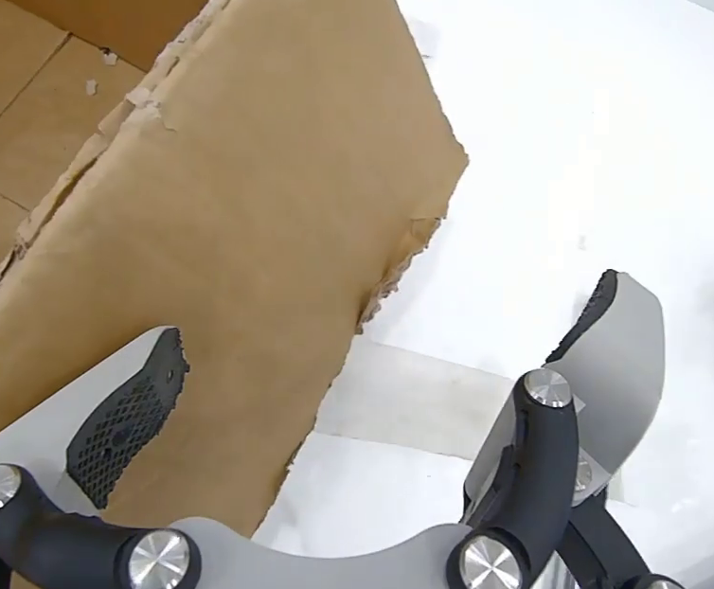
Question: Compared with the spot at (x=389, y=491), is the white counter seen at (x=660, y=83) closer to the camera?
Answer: Nope

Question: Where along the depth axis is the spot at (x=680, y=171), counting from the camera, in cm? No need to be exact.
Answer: ~30cm

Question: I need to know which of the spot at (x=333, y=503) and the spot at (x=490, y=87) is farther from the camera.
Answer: The spot at (x=490, y=87)

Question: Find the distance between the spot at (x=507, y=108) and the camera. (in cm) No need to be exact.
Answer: ~30cm

